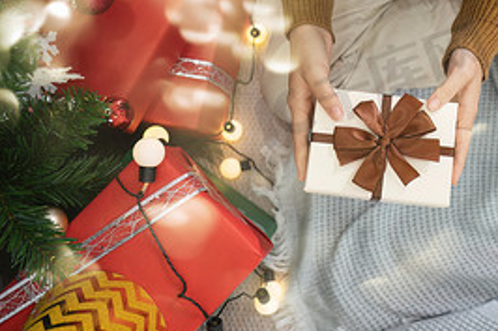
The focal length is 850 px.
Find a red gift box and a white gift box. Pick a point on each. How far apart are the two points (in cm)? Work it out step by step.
Red gift box: pixel (139, 257), depth ~ 111.5 cm
White gift box: pixel (392, 180), depth ~ 99.4 cm
Difference across the image ~ 35.0 cm
Depth difference = 111.5 - 99.4 = 12.1 cm
Straight-line distance = sqrt(difference across the image**2 + depth difference**2) = sqrt(35.0**2 + 12.1**2) = 37.0 cm
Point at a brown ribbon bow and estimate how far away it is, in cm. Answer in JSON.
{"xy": [386, 141], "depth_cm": 98.8}
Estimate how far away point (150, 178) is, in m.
1.106
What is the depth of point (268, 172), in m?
1.369
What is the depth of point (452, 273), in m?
1.246
